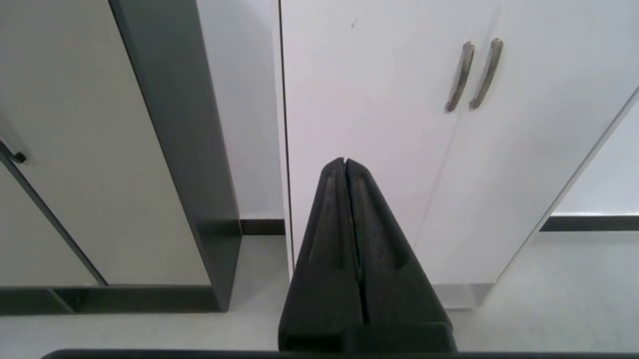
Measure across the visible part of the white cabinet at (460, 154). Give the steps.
Actual size ≈ 47.3 cm
Endpoints: (289, 154), (587, 154)
Size in pixels = 587 - 289 = 298 px
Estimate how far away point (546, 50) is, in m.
0.406
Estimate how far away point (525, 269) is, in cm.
97.7
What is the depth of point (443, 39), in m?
0.388
